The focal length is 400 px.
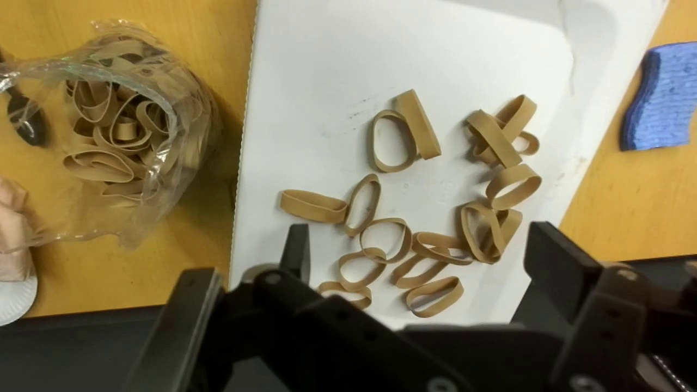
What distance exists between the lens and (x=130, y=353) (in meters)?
0.61

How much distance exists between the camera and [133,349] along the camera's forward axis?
1.998 feet

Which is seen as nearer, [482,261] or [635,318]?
[635,318]

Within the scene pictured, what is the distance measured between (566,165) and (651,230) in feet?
1.00

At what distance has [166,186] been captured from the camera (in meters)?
0.25

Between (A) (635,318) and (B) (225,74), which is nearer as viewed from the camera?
(A) (635,318)

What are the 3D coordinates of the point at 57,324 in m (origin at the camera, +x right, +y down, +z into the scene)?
(-0.432, 0.193, 0.598)

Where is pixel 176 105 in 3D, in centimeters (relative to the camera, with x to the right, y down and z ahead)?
(-10.2, -5.4, 23.8)

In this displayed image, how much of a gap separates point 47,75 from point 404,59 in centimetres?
22.0

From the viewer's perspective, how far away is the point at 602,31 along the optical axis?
0.881ft

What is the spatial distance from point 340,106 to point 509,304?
0.805ft

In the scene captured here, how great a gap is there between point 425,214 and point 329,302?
0.25 m

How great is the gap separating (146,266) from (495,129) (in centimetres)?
49.0

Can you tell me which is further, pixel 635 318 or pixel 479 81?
pixel 479 81

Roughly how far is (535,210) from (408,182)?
11.0cm

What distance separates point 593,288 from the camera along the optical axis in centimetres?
11.5

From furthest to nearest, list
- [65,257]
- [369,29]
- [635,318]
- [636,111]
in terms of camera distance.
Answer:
1. [65,257]
2. [636,111]
3. [369,29]
4. [635,318]

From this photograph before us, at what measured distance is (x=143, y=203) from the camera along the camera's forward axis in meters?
0.24

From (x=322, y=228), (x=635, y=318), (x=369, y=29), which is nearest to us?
(x=635, y=318)

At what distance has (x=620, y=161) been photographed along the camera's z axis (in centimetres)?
47.7

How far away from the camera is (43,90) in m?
0.45

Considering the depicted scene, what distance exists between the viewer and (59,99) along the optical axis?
0.45m

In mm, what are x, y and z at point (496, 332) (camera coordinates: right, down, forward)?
(37, 34, 100)
